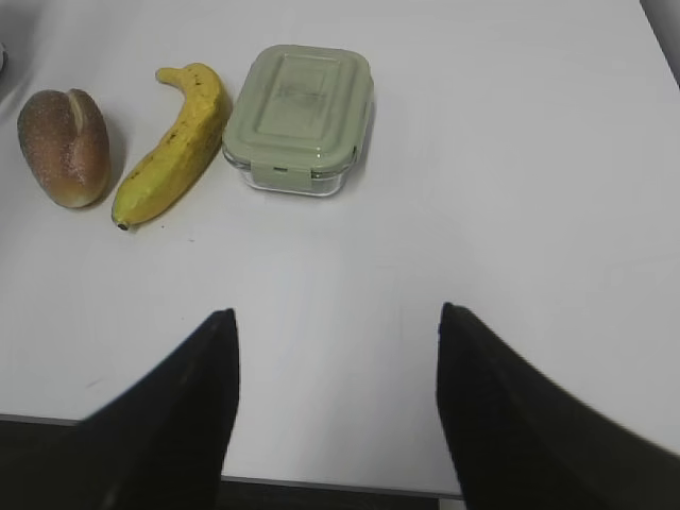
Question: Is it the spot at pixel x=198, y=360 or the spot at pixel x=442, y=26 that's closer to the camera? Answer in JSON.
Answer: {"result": "spot at pixel x=198, y=360"}

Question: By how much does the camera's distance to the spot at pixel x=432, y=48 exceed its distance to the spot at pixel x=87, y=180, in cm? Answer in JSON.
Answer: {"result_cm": 13.4}

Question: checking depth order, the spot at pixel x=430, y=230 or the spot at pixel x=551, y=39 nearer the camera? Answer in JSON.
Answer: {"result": "spot at pixel x=430, y=230"}

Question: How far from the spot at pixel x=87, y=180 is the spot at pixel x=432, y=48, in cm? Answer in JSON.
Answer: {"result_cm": 35.5}

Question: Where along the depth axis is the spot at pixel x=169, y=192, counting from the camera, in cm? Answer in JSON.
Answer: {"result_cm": 41.5}

